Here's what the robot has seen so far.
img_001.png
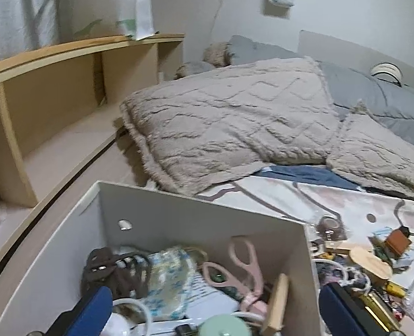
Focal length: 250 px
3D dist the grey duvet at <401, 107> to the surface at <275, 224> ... 35.3 in
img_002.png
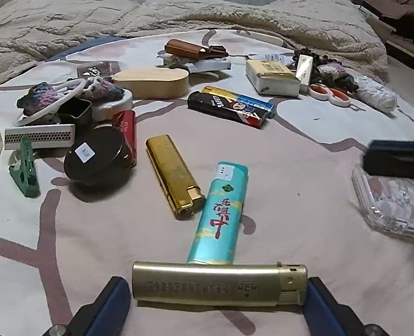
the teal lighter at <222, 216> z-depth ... 5.2 in
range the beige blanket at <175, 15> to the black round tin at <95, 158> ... 18.4 in
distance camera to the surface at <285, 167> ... 7.1 in
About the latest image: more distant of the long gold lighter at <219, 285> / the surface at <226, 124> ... The surface at <226, 124>
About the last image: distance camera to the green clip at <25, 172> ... 5.6 in
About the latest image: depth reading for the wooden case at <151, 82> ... 10.0 in
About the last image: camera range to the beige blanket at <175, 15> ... 18.7 in
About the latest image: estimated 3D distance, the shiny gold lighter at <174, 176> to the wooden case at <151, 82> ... 5.6 in
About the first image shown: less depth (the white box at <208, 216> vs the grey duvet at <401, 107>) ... The white box
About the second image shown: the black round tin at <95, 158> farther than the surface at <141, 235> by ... 0.9 in
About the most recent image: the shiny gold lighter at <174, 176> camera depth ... 6.3 in
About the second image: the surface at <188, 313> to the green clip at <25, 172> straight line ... 5.7 in
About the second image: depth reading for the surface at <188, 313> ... 3.7 in
